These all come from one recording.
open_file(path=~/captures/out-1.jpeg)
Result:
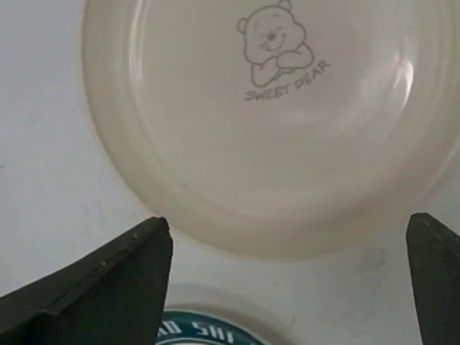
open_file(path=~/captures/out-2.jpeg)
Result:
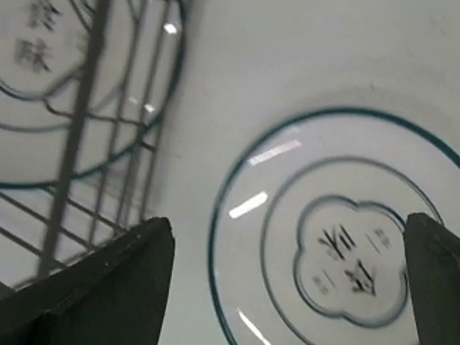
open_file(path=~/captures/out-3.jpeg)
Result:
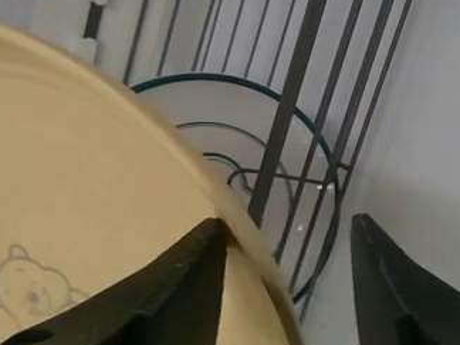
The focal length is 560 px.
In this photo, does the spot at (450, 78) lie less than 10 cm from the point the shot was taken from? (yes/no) No.
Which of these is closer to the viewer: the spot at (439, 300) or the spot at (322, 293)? spot at (439, 300)
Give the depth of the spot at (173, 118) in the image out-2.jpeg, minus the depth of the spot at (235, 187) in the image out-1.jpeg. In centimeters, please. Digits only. 9.8
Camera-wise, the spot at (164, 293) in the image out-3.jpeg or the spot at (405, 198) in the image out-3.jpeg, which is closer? spot at (164, 293) in the image out-3.jpeg
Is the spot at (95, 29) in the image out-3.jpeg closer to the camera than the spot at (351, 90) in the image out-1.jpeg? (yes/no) No.
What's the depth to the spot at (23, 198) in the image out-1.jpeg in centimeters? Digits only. 37.4
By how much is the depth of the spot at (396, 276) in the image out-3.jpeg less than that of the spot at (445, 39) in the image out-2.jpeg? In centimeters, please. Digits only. 18.4
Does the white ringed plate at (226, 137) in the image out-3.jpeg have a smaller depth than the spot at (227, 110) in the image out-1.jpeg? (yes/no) No.
